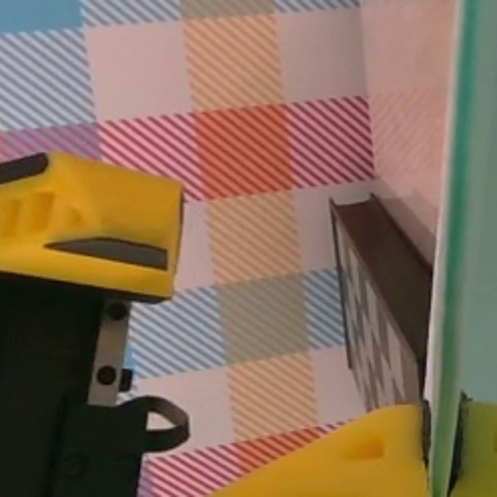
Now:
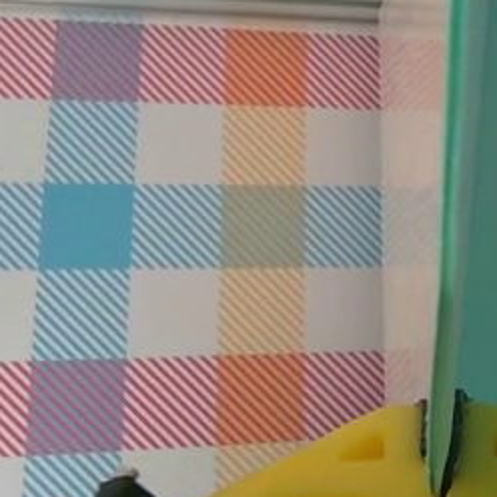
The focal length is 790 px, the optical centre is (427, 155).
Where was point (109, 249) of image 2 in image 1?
[54, 7]
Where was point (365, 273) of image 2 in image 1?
[342, 15]
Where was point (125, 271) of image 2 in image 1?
[77, 30]
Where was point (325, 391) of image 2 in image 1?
[310, 140]
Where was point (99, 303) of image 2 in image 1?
[56, 66]
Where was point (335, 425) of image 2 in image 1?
[323, 172]
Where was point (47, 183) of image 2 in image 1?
out of view
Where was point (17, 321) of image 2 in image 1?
out of view
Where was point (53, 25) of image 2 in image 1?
out of view
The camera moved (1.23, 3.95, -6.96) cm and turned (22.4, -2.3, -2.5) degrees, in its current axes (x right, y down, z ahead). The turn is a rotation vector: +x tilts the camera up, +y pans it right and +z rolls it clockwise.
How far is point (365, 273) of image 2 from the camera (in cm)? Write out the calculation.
Match in image 1: (342, 15)
Lens distortion: small
Without the rotation = (342, 15) rotated by (-22.4, 2.3, 2.5) degrees = (373, 325)
Shift in y = 325 - 273 = 52 px
Pixels from centre = 325 - 155 = 170 px
Depth = (focal length · move down - pixels from centre · move ahead) / shift = (790 · 3.95 - 170 · (-6.96)) / 52 = (3120.5 - (-1183.2)) / 52 = 4303.7 / 52 = 82.8 cm
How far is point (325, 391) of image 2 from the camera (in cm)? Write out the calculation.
Match in image 1: (310, 140)
Lens distortion: small
Without the rotation = (310, 140) rotated by (-22.4, 2.3, 2.5) degrees = (329, 457)
Shift in y = 457 - 391 = 66 px
Pixels from centre = 457 - 155 = 302 px
Depth = (focal length · move down - pixels from centre · move ahead) / shift = (790 · 3.95 - 302 · (-6.96)) / 66 = (3120.5 - (-2101.92)) / 66 = 5222.42 / 66 = 79.1 cm
